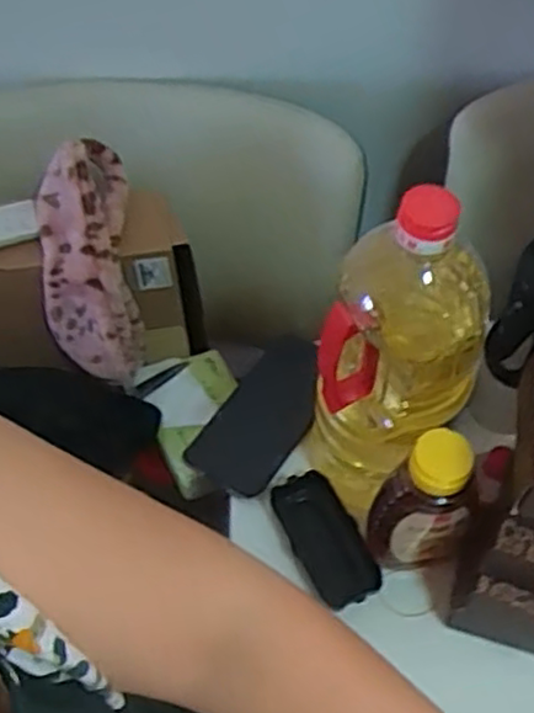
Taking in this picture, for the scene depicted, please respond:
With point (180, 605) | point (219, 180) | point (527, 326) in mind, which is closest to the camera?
point (180, 605)

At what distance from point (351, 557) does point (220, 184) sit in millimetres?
420

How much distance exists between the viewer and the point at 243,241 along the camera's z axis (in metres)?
0.899

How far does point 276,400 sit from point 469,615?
0.761 ft

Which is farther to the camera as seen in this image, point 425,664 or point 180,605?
point 425,664

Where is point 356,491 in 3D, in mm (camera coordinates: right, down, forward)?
(72, 109, 646)

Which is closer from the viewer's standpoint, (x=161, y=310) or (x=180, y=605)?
(x=180, y=605)

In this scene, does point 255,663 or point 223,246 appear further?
point 223,246

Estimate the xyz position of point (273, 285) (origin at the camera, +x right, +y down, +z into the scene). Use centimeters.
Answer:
(0.8, -8.0, 92.3)

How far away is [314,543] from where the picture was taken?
63.2cm

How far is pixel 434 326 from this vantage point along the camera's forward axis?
524mm

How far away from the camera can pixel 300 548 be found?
0.630 m

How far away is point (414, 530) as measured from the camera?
1.843 feet

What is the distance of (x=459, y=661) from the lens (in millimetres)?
596

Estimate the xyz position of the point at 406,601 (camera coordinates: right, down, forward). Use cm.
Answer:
(10.7, 18.8, 61.0)

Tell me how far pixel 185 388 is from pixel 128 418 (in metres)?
0.065

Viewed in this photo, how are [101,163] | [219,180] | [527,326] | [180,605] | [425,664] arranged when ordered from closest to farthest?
[180,605], [527,326], [425,664], [101,163], [219,180]

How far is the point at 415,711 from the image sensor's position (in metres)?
0.432

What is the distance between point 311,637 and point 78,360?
1.504 ft

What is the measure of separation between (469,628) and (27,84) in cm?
64.8

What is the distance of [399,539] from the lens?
57.2cm

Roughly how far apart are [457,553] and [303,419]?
16.8cm

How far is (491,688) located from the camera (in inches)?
23.08
